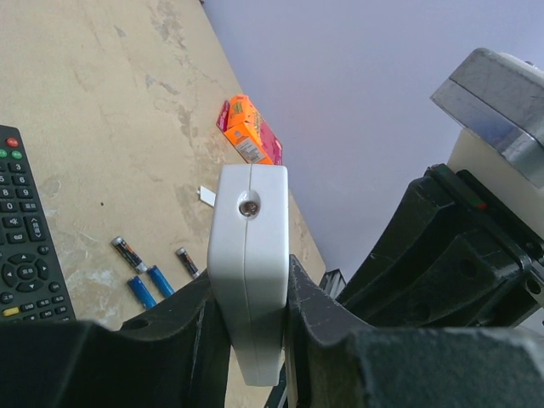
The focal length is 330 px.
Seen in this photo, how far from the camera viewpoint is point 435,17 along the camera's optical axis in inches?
25.50

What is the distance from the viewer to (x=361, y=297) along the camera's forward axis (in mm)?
178

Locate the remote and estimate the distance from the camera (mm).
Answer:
(27, 229), 232 mm

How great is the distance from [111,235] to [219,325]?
0.849 ft

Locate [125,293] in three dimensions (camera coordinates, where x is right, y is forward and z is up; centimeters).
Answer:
(-14.1, 30.4, -8.0)

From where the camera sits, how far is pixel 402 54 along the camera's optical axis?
0.682 m

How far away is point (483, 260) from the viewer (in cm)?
12.5

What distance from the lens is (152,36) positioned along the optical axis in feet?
1.683

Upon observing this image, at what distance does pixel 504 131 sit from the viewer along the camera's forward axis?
0.102 metres

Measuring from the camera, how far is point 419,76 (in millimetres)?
681

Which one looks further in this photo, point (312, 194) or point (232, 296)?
point (312, 194)

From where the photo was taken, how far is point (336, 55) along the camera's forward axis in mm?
724

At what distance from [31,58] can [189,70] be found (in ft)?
0.965

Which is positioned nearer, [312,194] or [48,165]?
[48,165]

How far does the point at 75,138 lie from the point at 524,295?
14.51 inches

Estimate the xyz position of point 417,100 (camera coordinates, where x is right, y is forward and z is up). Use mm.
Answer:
(295, 692, 223)

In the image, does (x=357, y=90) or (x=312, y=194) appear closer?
(x=357, y=90)

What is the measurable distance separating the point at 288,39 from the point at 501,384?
0.820 m
